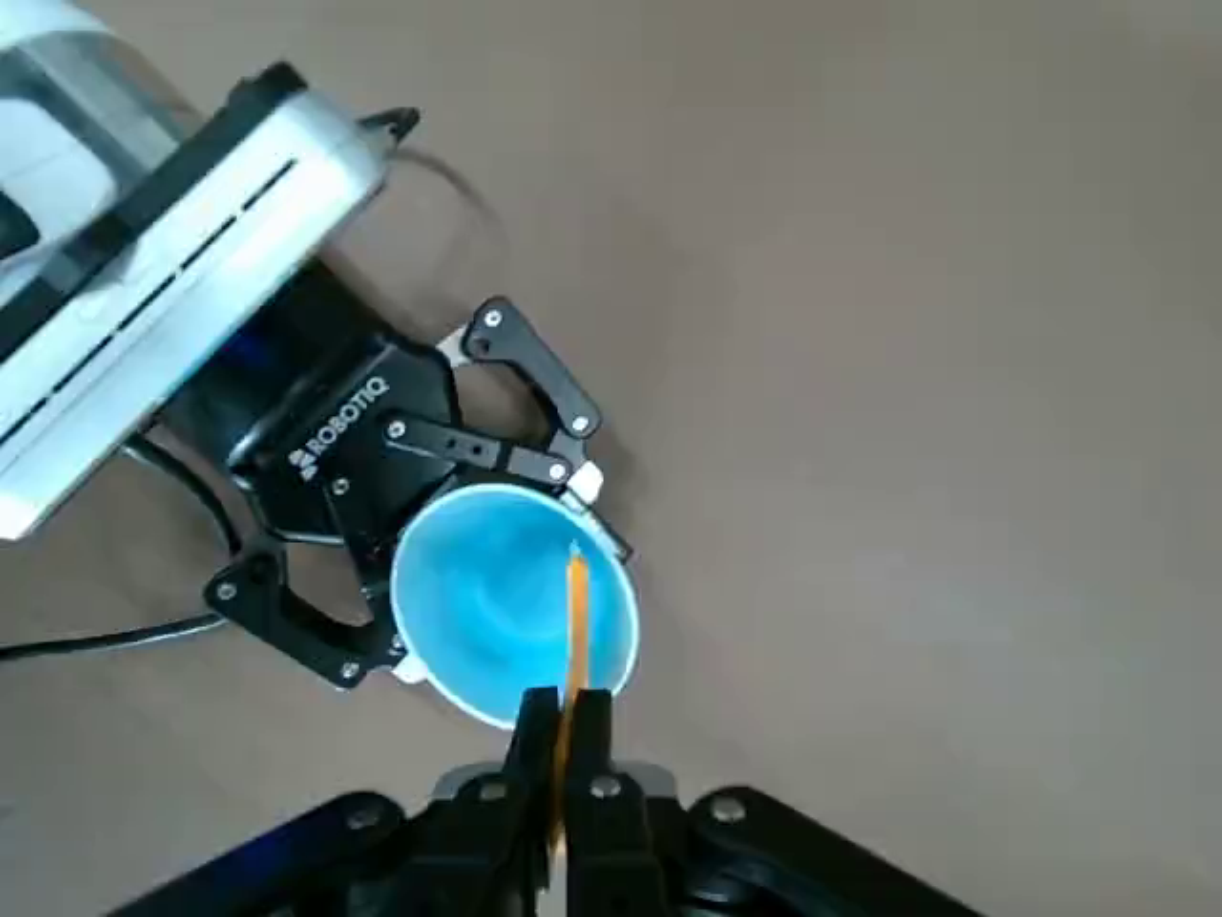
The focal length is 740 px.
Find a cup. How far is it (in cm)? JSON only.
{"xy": [482, 554], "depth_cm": 28.3}
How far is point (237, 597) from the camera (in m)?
0.238
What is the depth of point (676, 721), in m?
0.318
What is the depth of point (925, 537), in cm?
32.2
